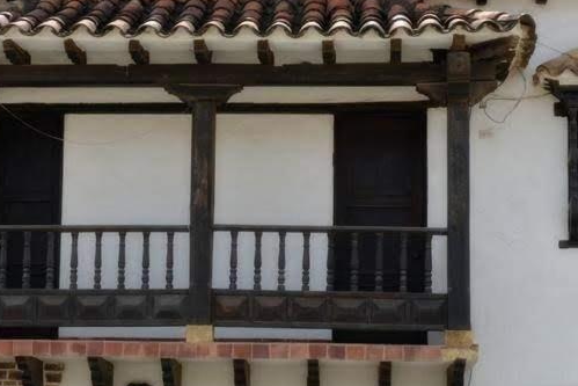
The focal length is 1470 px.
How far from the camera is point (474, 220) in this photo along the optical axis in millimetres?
12472

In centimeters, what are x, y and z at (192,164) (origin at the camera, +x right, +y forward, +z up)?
(-77, 1179, 23)

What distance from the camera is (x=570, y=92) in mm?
12527

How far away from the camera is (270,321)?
11632 mm

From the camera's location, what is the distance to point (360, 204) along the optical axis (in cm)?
1266

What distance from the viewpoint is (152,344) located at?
37.8 feet

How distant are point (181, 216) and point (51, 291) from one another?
1.47 metres

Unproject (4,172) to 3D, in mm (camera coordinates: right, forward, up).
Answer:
(-2515, 12863, 187)

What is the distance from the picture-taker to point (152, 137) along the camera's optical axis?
12.8 m

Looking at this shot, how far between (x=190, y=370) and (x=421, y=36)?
336cm

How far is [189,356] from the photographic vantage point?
11.5 m

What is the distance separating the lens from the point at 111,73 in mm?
11976

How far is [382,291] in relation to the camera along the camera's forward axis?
1181 centimetres

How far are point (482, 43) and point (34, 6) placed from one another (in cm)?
392

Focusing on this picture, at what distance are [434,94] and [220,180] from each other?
201 cm

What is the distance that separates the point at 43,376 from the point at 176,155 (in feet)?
7.29

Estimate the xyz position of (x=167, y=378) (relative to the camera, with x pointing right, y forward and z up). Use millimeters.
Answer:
(-988, 11882, -1509)

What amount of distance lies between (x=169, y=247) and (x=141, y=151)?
1351 mm
